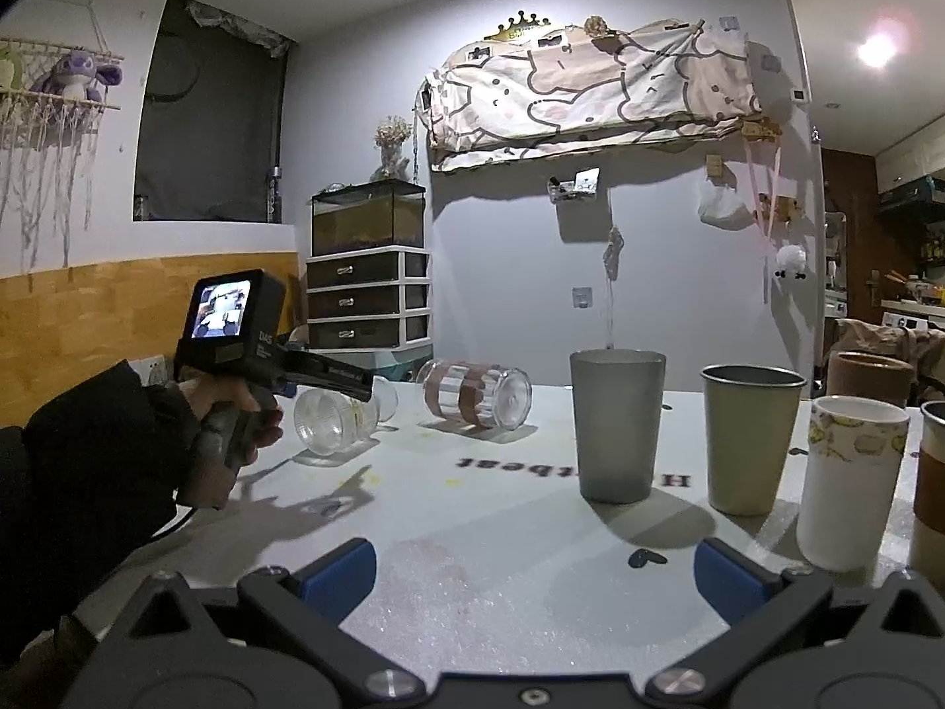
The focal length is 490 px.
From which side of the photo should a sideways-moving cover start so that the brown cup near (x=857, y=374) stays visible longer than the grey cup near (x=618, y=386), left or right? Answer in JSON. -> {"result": "left"}
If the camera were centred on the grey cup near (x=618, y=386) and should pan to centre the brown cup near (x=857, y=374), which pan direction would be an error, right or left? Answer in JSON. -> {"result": "left"}
